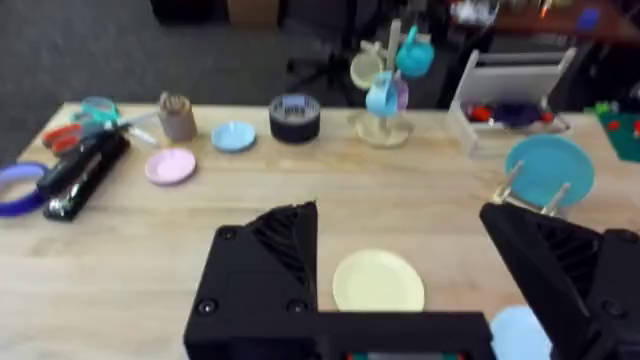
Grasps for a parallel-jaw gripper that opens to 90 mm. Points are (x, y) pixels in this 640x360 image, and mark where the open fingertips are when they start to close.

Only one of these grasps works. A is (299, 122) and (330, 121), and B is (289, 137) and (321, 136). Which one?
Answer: A

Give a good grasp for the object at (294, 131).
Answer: [[262, 119], [289, 118]]

